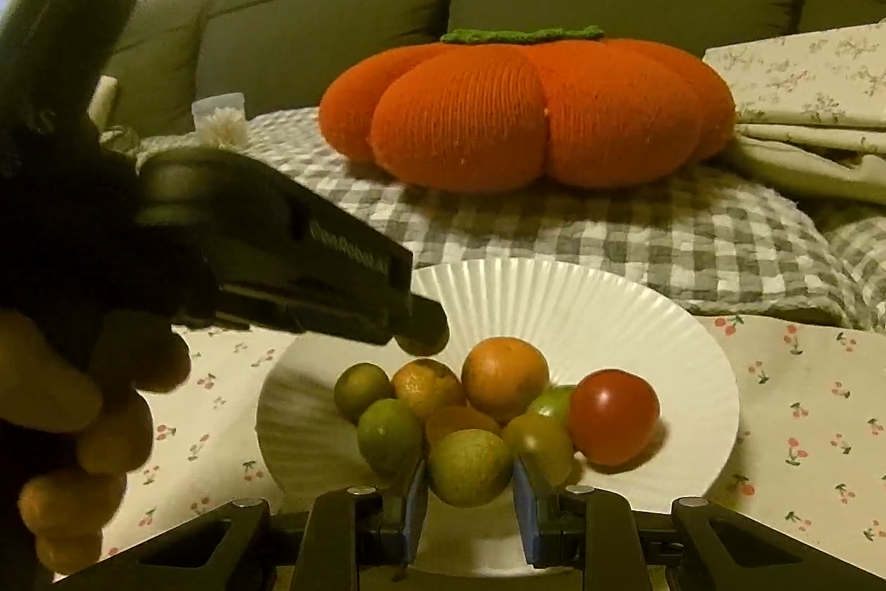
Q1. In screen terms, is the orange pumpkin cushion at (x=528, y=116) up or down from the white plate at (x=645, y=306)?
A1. up

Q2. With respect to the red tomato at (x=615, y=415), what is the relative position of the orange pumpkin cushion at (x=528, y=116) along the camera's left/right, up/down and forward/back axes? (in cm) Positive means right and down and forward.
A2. [-1.9, -17.5, +12.2]

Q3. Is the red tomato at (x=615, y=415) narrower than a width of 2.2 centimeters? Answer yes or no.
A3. No

